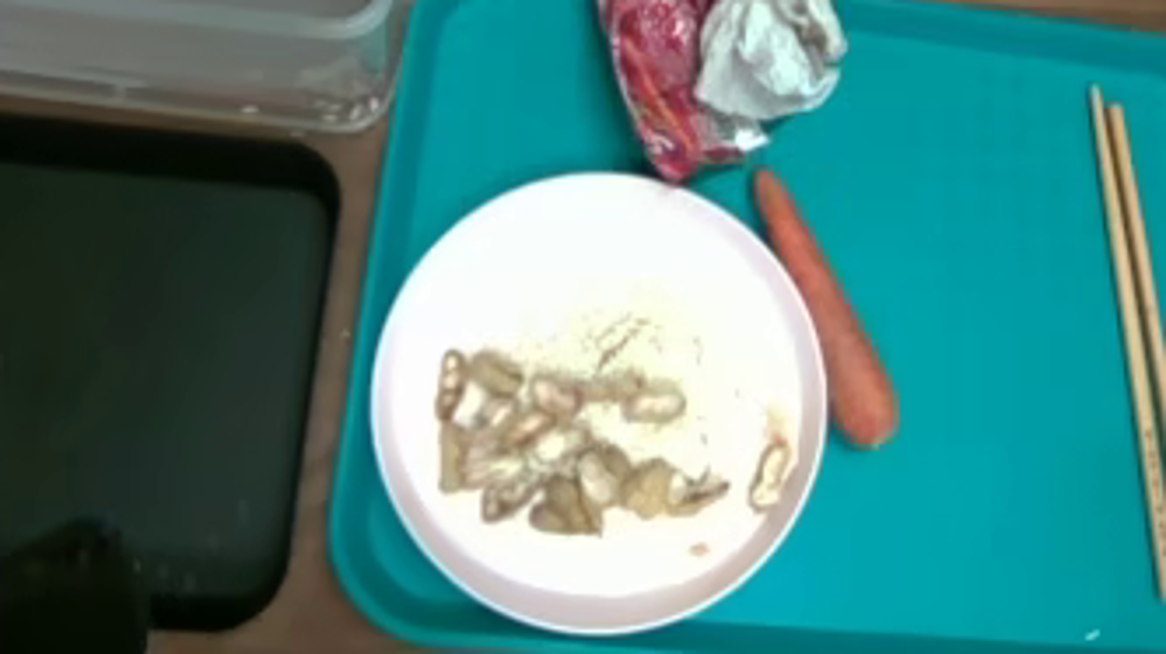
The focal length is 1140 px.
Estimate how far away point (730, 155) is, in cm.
51.6
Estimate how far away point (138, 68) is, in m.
0.46
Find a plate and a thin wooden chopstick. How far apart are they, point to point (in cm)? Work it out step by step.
Plate: pixel (586, 243), depth ≈ 49.1 cm
Thin wooden chopstick: pixel (1115, 218), depth ≈ 54.8 cm
Gap across the image ≈ 25.0 cm
Depth gap = 54.8 - 49.1 = 5.7 cm
Total distance = sqrt(gap across the image^2 + depth gap^2) = sqrt(25.0^2 + 5.7^2) = 25.6 cm
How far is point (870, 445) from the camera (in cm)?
48.3
